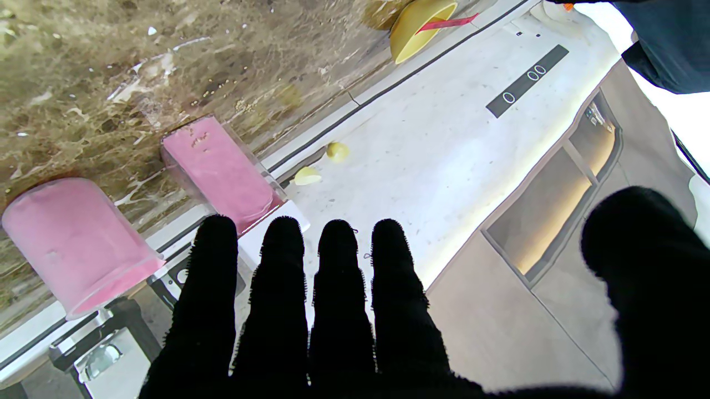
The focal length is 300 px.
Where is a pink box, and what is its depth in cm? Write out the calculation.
Location: (221, 172)
Edges: (180, 127), (260, 221)
Apparent size = sqrt((260 - 180)^2 + (221 - 127)^2) = 123 px
Real size: about 10.2 cm
Distance from the camera = focal length * real size / apparent size = 300 * 10.2 / 123 = 24.9 cm
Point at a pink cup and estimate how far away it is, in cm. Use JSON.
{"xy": [75, 244], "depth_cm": 19.1}
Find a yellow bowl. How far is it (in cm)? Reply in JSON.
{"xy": [415, 21], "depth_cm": 36.6}
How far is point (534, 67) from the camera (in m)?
0.669
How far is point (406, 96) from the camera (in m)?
0.607
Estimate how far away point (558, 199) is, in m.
0.616
